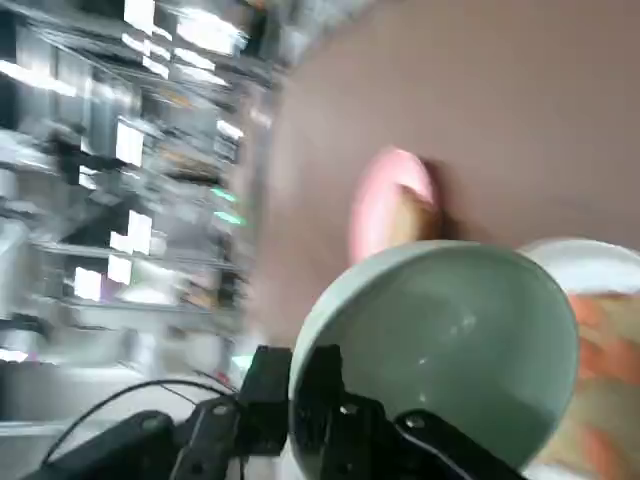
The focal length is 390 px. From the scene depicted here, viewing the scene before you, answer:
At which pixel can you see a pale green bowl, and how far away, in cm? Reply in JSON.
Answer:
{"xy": [471, 339], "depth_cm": 17.7}

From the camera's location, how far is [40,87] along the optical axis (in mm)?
3331

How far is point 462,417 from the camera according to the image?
174 mm

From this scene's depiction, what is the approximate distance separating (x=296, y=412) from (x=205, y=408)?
2.6 cm

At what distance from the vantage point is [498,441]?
0.523 feet

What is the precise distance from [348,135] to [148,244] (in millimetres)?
3708

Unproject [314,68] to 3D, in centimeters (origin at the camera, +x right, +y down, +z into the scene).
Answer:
(-2.6, -53.0, 116.3)

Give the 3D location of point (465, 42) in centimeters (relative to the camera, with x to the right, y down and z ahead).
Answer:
(16.1, -22.8, 43.3)

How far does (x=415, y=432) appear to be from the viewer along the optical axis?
0.310ft

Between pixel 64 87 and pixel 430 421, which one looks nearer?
pixel 430 421

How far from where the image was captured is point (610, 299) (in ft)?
0.753

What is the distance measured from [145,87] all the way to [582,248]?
171.59 inches

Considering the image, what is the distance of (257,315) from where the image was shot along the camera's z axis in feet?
5.405

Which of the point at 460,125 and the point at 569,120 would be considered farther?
the point at 460,125

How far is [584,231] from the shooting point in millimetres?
269

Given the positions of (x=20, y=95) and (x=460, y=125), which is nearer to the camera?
(x=460, y=125)

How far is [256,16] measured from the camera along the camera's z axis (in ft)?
7.379

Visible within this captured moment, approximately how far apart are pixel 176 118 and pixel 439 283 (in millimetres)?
4324
